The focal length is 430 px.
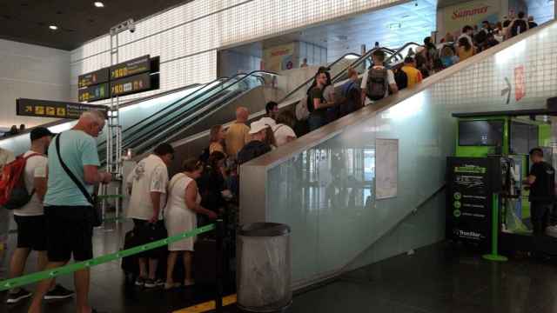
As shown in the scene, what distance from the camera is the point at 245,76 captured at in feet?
39.6

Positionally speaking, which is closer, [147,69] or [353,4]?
[147,69]

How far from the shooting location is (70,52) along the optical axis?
2492cm

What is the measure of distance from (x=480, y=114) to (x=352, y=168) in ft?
8.46

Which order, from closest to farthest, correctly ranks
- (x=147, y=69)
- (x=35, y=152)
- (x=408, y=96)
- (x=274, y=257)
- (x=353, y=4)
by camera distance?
(x=274, y=257)
(x=35, y=152)
(x=408, y=96)
(x=147, y=69)
(x=353, y=4)

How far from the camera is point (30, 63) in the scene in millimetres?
23000

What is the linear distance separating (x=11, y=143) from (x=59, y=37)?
10429 millimetres

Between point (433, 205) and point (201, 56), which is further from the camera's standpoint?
point (201, 56)

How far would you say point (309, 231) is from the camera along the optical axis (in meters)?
4.42

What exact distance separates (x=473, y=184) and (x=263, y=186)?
3.74 m

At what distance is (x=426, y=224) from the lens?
6496mm

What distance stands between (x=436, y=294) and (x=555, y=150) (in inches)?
251

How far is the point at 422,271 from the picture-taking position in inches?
201

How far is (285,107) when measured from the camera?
902 cm

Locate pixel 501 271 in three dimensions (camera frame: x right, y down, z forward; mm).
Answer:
(2726, 1408, 5207)

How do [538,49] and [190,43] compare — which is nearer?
[538,49]

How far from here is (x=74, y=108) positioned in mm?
9711

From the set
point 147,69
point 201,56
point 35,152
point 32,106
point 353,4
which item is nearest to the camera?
point 35,152

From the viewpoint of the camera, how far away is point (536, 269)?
5309mm

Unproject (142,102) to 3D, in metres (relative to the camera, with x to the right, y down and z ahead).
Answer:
(-4.98, -1.99, 15.59)

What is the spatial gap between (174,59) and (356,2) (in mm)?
9316

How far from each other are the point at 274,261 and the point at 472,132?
4.37m

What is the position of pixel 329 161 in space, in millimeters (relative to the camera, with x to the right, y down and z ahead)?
(555, 52, 4652)
